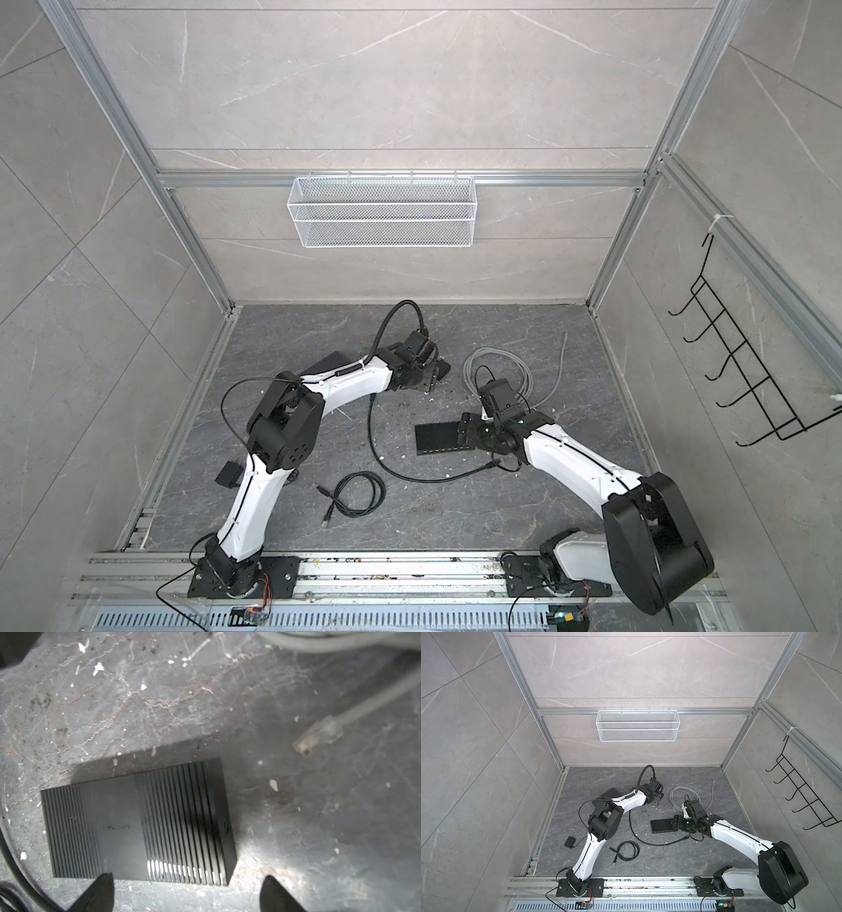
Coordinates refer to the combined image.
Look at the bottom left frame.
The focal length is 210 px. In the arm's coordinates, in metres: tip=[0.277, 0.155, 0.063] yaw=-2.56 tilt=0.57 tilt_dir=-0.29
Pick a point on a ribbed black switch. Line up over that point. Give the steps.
Ribbed black switch: at (139, 826)
Spot straight below the gripper: (203, 857)
Offset right in the picture: about -0.043 m
Offset up in the picture: about 0.011 m
Picture right, in the arm's axes = (cos(yaw), sin(yaw)) = (cos(-2.56), sin(-2.56)) = (-0.836, -0.549)
Picture up, in the arm's axes = (-sin(yaw), cos(yaw)) = (0.549, -0.836)
Move = offset right * picture right + offset up * picture up = -0.043 * (-0.836, -0.549) + 0.011 * (0.549, -0.836) = (0.042, 0.014) m
New position = tip + move = (0.277, 0.155) + (0.042, 0.014) = (0.319, 0.169) m
Distance to move = sqrt(0.042^2 + 0.014^2) = 0.044 m
Lined up to begin with (within 0.02 m)? 0.044 >= 0.02, so no
